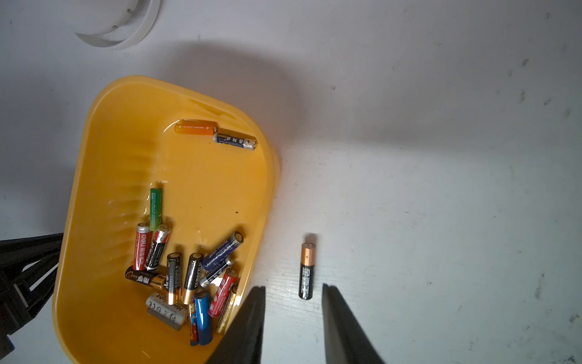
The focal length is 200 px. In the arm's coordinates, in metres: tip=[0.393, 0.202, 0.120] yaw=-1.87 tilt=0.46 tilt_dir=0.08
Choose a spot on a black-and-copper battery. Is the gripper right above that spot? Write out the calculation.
Black-and-copper battery: pixel (308, 247)
Where the gripper would land: (311, 232)
Gap right in the image ≈ -0.002 m
Gap up in the image ≈ -0.010 m
Image right, in the arm's axes = (cos(yaw), sin(yaw)) = (cos(-1.87), sin(-1.87)) = (-0.295, -0.956)
Image up, in the arm's axes = (-sin(yaw), cos(yaw)) = (0.956, -0.295)
Move = gap right × image right + gap up × image up = -0.002 × (-0.295, -0.956) + (-0.010) × (0.956, -0.295) = (-0.009, 0.005) m
New position = tip + move = (0.393, 0.202) + (-0.009, 0.005) = (0.384, 0.207) m
Distance to move = √((-0.009)² + 0.005²) = 0.010 m
Lined up (within 0.02 m)? 0.010 < 0.02, so yes
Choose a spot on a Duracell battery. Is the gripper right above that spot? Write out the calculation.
Duracell battery: pixel (174, 257)
Where the gripper would land: (311, 232)
Gap right in the image ≈ -0.144 m
Gap up in the image ≈ -0.030 m
Image right, in the arm's axes = (cos(yaw), sin(yaw)) = (cos(-1.87), sin(-1.87)) = (-0.295, -0.956)
Image up, in the arm's axes = (-sin(yaw), cos(yaw)) = (0.956, -0.295)
Move = gap right × image right + gap up × image up = -0.144 × (-0.295, -0.956) + (-0.030) × (0.956, -0.295) = (0.014, 0.147) m
New position = tip + move = (0.393, 0.202) + (0.014, 0.147) = (0.407, 0.349) m
Distance to move = √(0.014² + 0.147²) = 0.148 m
Lined up (within 0.02 m)? 0.148 ≥ 0.02, so no
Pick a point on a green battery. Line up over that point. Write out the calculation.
Green battery: pixel (156, 191)
Where the gripper would land: (311, 232)
Gap right in the image ≈ -0.166 m
Gap up in the image ≈ 0.035 m
Image right, in the arm's axes = (cos(yaw), sin(yaw)) = (cos(-1.87), sin(-1.87)) = (-0.295, -0.956)
Image up, in the arm's axes = (-sin(yaw), cos(yaw)) = (0.956, -0.295)
Move = gap right × image right + gap up × image up = -0.166 × (-0.295, -0.956) + 0.035 × (0.956, -0.295) = (0.082, 0.148) m
New position = tip + move = (0.393, 0.202) + (0.082, 0.148) = (0.475, 0.350) m
Distance to move = √(0.082² + 0.148²) = 0.169 m
Lined up before the move (within 0.02 m)? 0.169 ≥ 0.02, so no
